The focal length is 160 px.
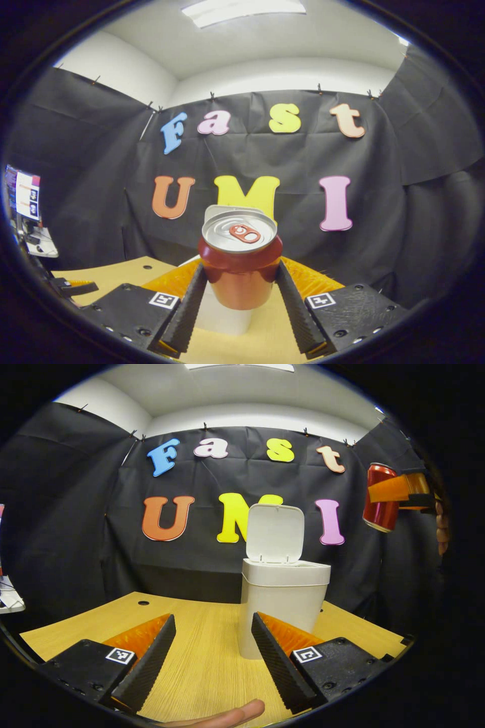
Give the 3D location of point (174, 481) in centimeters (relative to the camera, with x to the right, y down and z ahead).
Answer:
(-36.4, -41.6, 77.8)

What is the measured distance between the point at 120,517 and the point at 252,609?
0.84m

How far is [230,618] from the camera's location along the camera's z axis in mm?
544

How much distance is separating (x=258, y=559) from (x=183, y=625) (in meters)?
0.34

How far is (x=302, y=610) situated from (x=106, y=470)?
1173mm

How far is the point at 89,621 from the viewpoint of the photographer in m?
0.27

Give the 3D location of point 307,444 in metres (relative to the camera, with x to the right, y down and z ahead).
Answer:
(0.496, -0.792, 0.849)

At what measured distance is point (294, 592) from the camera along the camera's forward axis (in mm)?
279

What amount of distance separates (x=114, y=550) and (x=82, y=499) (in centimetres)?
38.4

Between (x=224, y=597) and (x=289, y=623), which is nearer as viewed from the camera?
(x=289, y=623)

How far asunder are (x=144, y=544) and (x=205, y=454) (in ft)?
2.27

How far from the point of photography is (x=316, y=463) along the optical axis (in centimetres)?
82.2

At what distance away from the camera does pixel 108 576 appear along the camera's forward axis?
0.64 metres

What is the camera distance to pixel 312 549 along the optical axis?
0.78m

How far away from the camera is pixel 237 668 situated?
25.5 cm

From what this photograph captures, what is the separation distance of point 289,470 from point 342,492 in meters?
0.36

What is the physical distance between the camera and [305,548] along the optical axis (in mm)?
781

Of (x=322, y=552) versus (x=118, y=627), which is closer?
(x=118, y=627)

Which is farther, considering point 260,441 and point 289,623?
point 260,441

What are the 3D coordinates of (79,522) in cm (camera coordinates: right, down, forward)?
(-80.3, -14.9, 49.1)

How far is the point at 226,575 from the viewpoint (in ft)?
2.39
